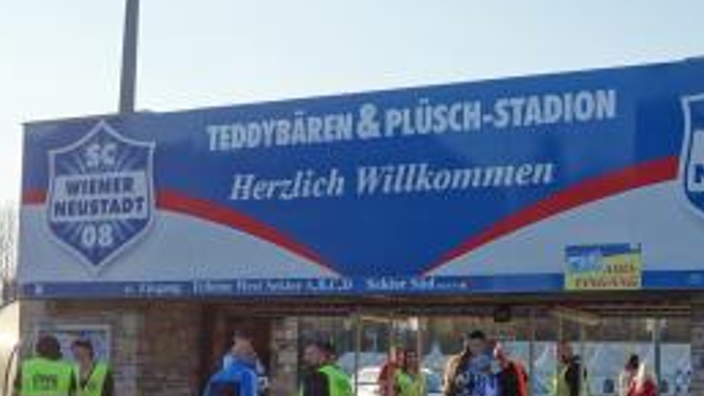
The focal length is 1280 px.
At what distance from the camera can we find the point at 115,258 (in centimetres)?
1550

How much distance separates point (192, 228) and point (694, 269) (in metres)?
6.05

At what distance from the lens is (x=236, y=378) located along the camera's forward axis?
11.1m

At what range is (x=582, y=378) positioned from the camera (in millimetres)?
16418

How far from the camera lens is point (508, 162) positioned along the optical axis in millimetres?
12811

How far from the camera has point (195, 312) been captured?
1618 cm

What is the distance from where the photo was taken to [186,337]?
16.1 meters

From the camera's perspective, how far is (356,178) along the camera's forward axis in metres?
13.8

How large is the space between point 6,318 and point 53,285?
3087 mm

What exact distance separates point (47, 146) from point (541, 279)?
23.2 feet

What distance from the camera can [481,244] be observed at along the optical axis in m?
12.9

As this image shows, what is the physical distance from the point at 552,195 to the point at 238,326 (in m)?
5.42

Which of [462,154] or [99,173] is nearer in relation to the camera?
[462,154]

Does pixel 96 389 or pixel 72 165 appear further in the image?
pixel 72 165

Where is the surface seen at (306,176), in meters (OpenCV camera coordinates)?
(-0.49, -0.24, 14.22)

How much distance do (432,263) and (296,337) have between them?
17.6ft

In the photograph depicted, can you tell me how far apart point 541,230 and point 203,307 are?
17.5 feet

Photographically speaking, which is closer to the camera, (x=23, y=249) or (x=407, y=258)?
(x=407, y=258)

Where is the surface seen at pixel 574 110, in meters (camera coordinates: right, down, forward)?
(2.19, -0.86, 12.49)

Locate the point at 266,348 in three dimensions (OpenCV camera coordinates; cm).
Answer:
(-115, 202, 1724)

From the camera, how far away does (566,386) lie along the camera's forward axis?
15374 mm
